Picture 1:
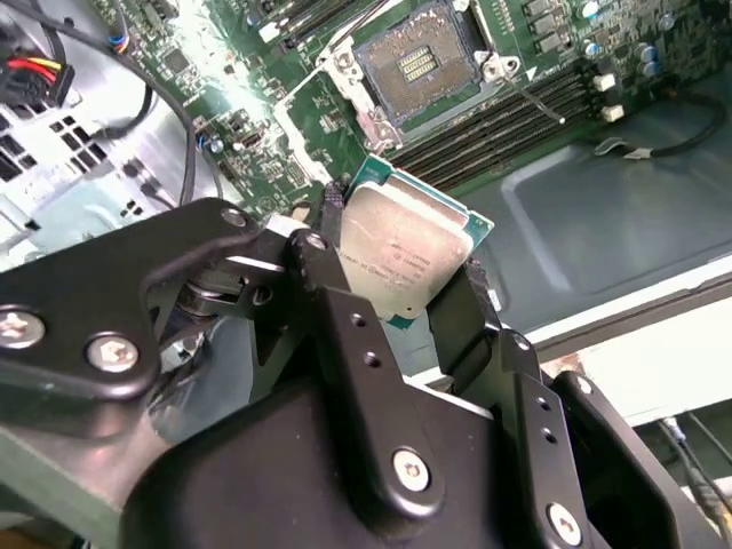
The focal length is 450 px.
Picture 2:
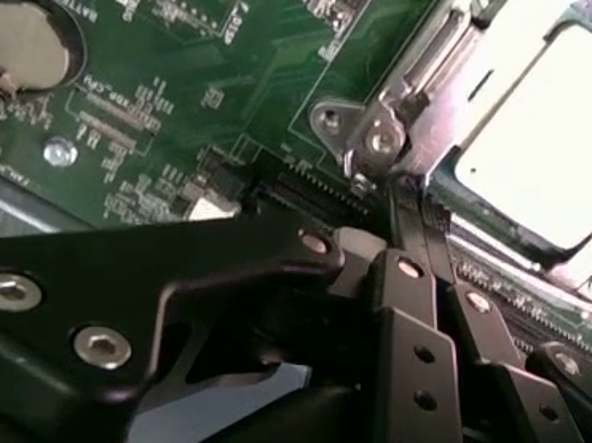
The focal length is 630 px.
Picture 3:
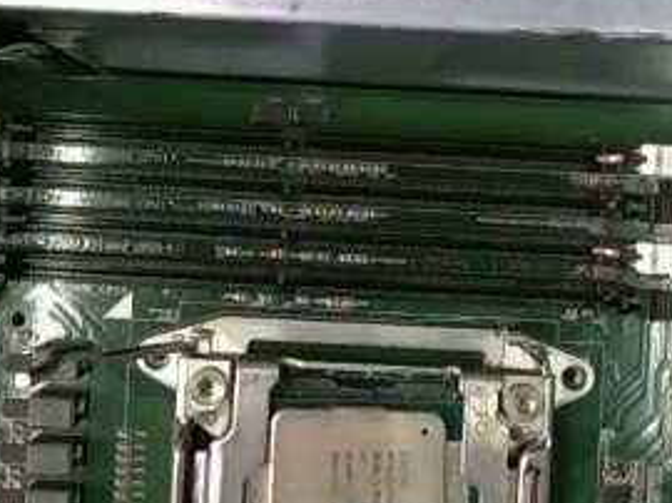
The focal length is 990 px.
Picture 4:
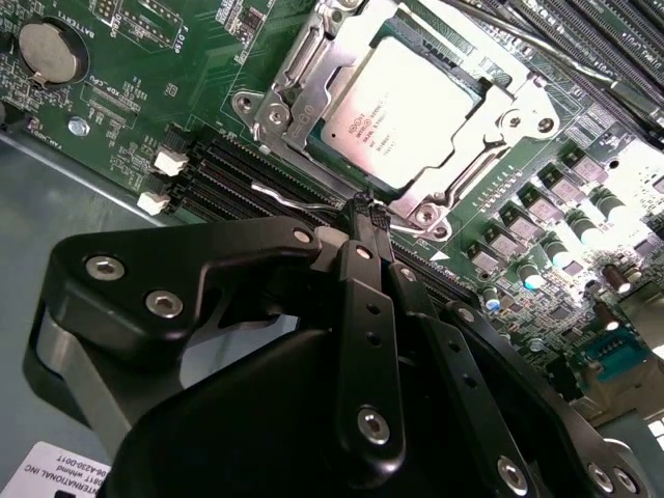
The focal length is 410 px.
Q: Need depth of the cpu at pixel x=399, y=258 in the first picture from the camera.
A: Roughly 146 millimetres
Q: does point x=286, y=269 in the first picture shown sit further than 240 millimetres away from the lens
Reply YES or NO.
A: NO
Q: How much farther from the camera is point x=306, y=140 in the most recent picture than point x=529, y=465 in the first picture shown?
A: 75 millimetres
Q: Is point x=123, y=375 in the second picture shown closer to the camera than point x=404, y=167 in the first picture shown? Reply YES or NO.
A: YES
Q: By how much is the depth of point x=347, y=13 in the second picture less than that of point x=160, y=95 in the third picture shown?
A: 81 millimetres
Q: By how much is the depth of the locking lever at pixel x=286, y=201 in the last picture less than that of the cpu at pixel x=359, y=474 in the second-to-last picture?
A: 50 millimetres
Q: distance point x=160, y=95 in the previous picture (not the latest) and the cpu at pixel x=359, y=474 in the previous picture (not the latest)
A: Roughly 94 millimetres
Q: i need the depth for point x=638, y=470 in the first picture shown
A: Roughly 91 millimetres
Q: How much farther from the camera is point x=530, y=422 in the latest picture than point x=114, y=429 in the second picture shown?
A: 20 millimetres
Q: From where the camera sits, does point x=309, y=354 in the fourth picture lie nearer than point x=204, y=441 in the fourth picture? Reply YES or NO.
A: NO
